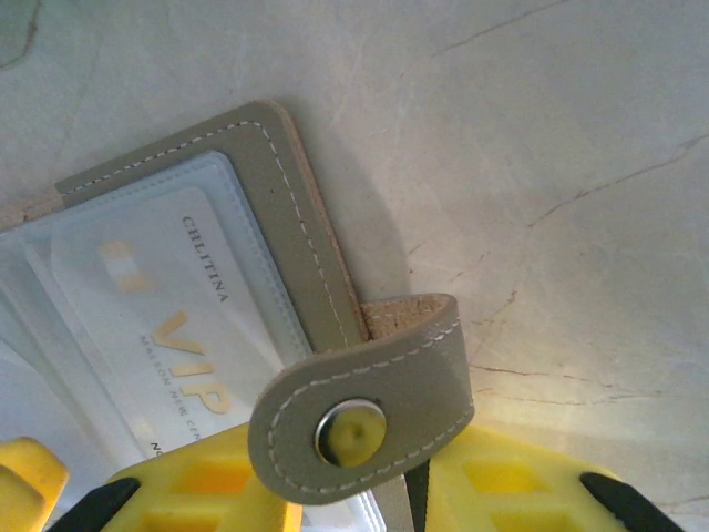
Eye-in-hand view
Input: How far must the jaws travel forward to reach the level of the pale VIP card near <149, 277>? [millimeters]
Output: 11 millimetres
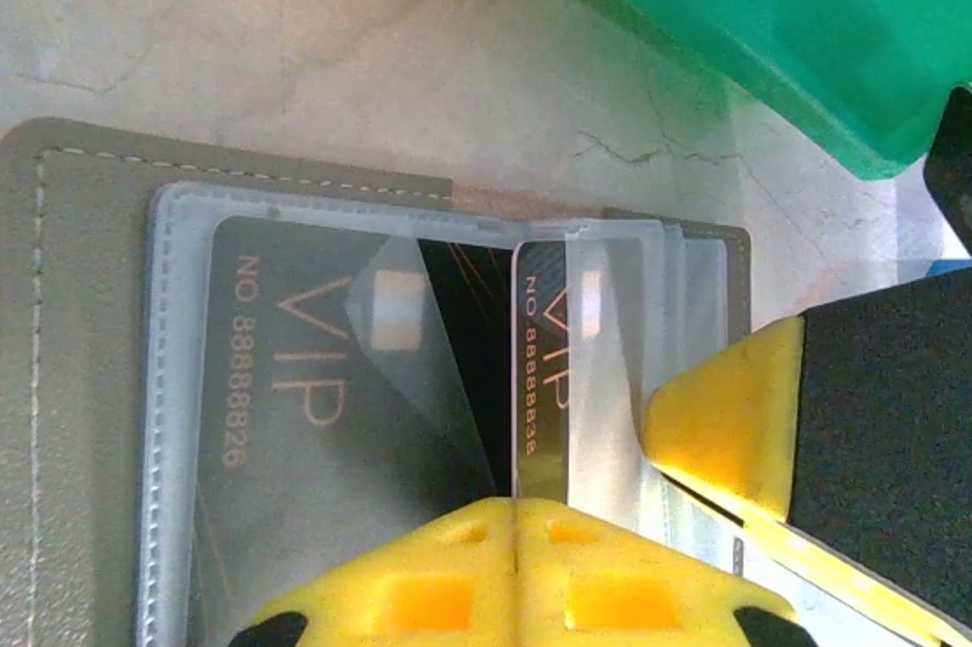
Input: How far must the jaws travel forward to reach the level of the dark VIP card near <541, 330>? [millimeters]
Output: 26 millimetres
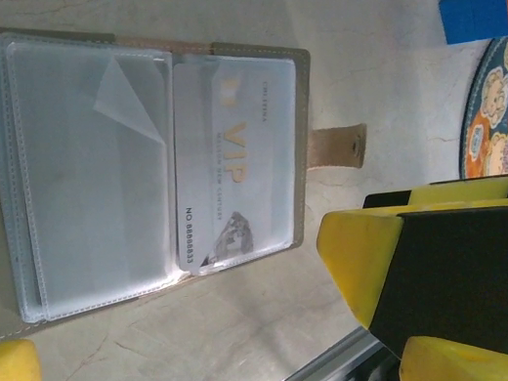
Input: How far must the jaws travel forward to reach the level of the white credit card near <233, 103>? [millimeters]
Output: 103 millimetres
